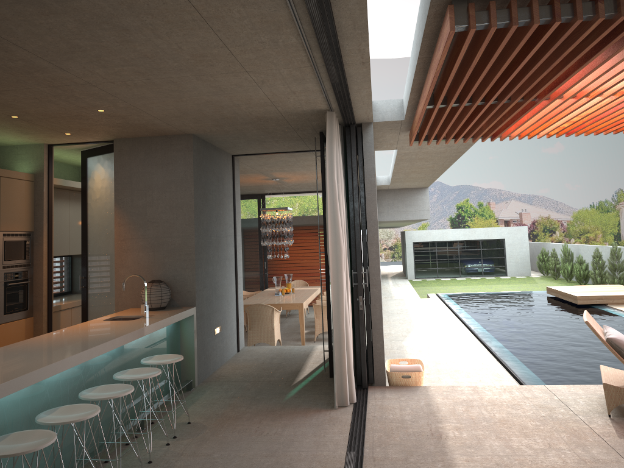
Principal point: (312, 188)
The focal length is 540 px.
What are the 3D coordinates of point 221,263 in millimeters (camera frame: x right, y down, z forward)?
(-1242, 1026, 7389)

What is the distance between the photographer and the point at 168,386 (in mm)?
5800

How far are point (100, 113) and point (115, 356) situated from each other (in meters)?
2.32

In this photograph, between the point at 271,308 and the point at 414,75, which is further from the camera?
the point at 271,308

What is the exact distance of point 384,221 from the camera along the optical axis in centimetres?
1637

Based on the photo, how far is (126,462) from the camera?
411 centimetres

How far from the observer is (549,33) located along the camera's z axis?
3.06 meters

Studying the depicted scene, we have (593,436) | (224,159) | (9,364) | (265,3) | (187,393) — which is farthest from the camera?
(224,159)

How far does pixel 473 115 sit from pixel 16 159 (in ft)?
18.0

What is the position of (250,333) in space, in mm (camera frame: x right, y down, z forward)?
(-1054, 2459, 9180)

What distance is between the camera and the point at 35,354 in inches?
152

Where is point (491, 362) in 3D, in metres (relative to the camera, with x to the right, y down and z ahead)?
(2.69, 2.60, 8.07)

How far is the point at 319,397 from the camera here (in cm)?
557

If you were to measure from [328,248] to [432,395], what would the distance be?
1.88 m

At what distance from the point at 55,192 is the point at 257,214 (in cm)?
830

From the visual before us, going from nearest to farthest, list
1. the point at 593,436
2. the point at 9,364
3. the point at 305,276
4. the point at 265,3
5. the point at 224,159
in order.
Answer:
the point at 265,3 → the point at 9,364 → the point at 593,436 → the point at 224,159 → the point at 305,276

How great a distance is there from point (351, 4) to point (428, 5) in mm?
468

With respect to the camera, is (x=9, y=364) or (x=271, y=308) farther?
(x=271, y=308)

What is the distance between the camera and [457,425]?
4.67 metres

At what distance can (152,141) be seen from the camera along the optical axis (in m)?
6.54

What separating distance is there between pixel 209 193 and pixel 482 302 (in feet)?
33.8

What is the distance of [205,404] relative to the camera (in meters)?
5.50
